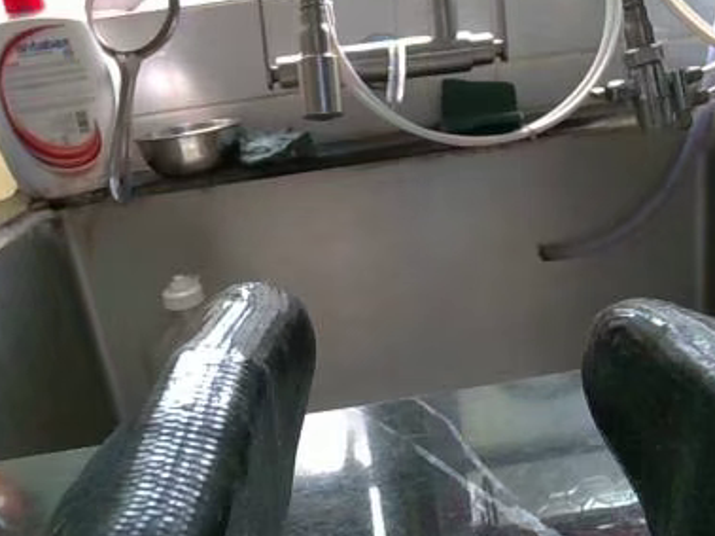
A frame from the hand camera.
Prompt: Longest side of the small steel bowl — how long, in mm? Just the number.
Response: 71

Prompt: Quick one: is the small steel bowl under 70 millimetres wide?
Response: Yes.

Prompt: Where along the depth axis is the small steel bowl, counting from the camera, in mm? Just the number.
Response: 577

